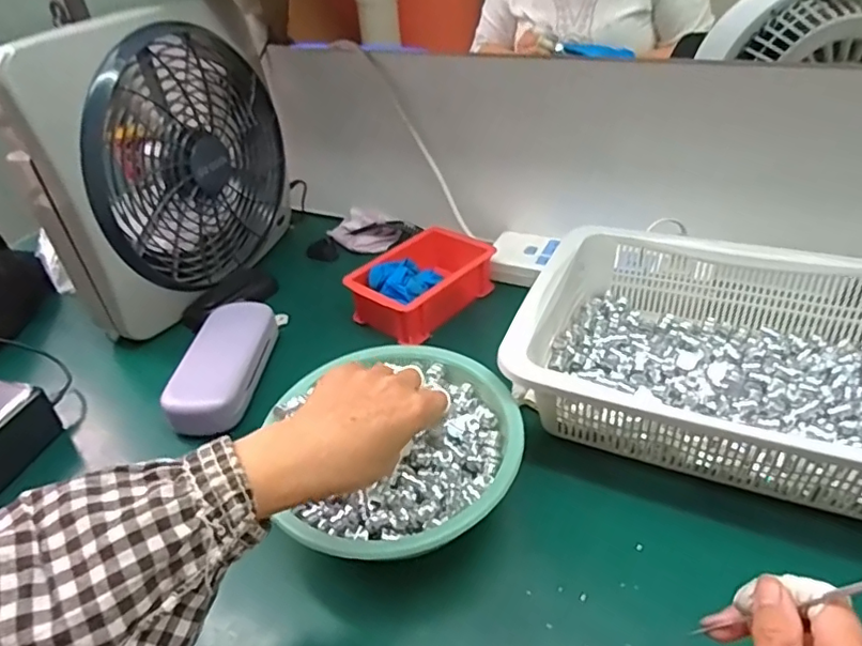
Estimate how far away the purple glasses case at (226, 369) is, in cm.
55.8
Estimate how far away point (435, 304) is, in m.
0.61
